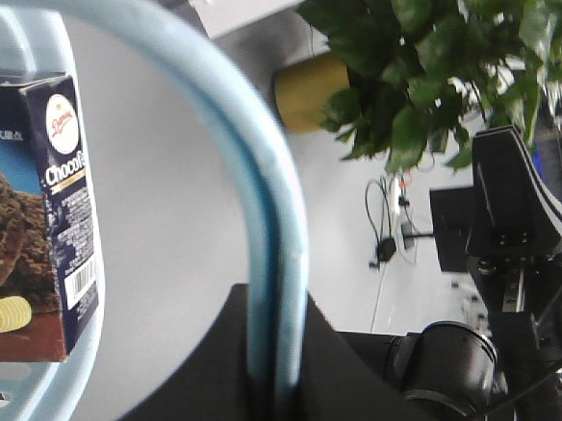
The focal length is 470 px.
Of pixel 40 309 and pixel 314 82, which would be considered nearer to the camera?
pixel 40 309

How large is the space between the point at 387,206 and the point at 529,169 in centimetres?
245.7

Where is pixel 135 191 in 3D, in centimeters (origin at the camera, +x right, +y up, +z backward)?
(-38.9, 5.0, -125.9)

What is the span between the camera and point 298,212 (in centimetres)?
8.6

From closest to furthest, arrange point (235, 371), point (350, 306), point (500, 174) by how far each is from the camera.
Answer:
point (235, 371), point (500, 174), point (350, 306)

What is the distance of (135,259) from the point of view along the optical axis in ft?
4.04

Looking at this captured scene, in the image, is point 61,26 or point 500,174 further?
point 500,174

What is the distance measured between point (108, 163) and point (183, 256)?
0.34 metres

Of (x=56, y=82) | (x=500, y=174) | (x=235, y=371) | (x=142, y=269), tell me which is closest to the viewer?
(x=235, y=371)

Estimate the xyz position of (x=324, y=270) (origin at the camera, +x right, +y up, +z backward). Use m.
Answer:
(0.186, -0.256, -2.035)

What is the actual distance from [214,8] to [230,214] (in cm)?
64.1

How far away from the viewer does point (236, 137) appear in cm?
8.1

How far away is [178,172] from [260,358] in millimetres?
1348

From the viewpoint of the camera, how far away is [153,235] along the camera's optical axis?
1290 millimetres

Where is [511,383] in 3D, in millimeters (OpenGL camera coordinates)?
(153, -115, -325)

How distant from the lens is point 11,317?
22.0 cm

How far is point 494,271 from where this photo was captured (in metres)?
0.31

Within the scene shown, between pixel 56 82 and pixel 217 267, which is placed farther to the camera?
pixel 217 267

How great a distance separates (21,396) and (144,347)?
3.408 feet

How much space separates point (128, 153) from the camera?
125.7cm

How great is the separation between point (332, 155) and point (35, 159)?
2109 millimetres

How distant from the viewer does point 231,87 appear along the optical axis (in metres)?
0.08

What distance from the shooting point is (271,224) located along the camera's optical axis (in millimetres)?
86
